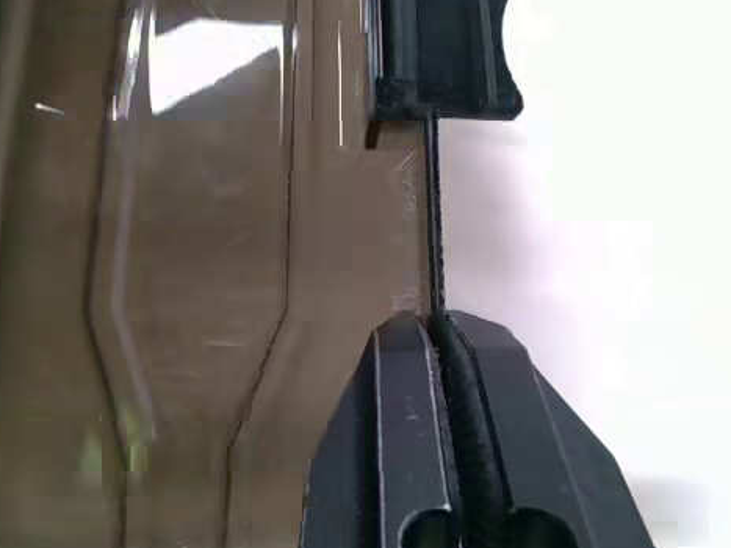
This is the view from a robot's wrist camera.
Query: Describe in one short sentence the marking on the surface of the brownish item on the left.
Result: It has long raised or moulded lines that run down it and bend partway.
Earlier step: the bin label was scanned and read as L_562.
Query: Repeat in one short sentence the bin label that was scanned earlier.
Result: The bin label scanned earlier was L_562.
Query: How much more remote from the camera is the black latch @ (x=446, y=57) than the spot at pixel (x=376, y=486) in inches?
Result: 2.1 in
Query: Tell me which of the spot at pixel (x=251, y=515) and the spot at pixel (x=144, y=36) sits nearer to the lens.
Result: the spot at pixel (x=251, y=515)
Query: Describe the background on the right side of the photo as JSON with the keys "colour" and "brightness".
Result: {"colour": "white", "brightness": "bright"}
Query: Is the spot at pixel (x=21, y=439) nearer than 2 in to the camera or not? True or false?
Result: false
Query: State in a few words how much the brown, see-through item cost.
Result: Can't tell from the photo.
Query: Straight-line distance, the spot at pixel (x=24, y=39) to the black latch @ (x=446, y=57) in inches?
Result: 3.4 in
